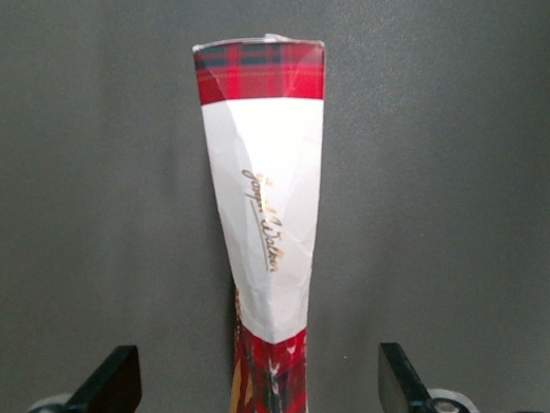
- Could you check if the surface at (298, 184) is closer to the camera than 20 centimetres?
- yes
- what is distance of the surface at (299, 74) to the camera
Use centimeters.
- 12.5 centimetres
- What's the distance between the surface at (298, 184) and the surface at (299, 74) in centimeters?
- 3.3 centimetres
- In this picture, how far from the camera is the surface at (456, 322) in centimeters?
- 23.4 centimetres
- Please report the distance between the lens and the surface at (74, 298). Use centimeters.
- 24.1 centimetres
